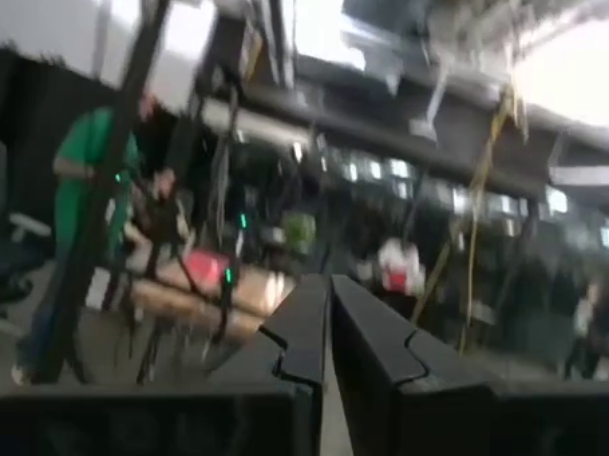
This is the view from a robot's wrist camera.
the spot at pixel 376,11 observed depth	2.8 meters
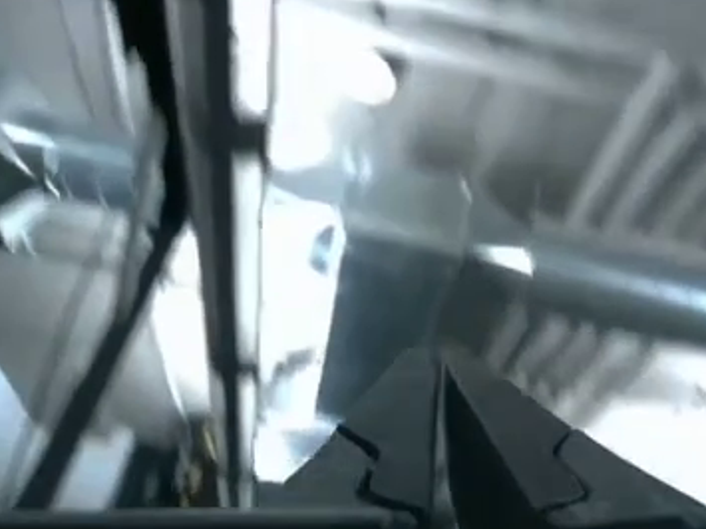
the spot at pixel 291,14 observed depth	2.0 meters
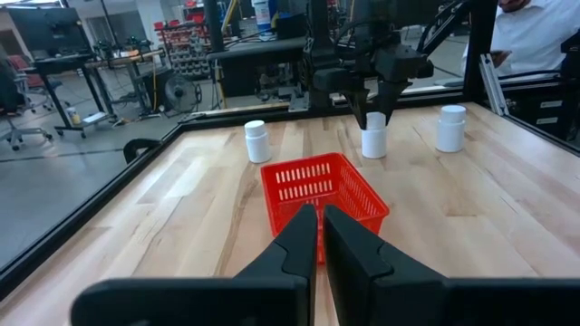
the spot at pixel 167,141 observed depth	0.7 meters
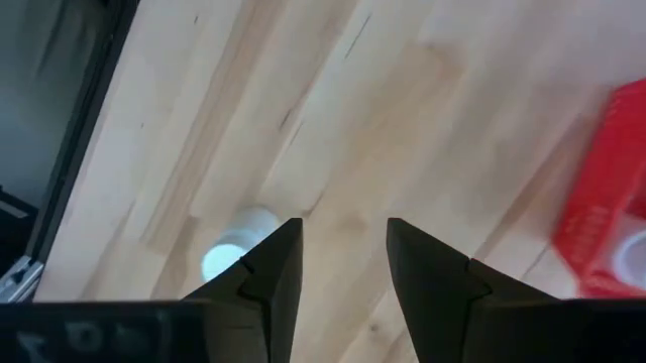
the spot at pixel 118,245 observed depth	0.3 meters
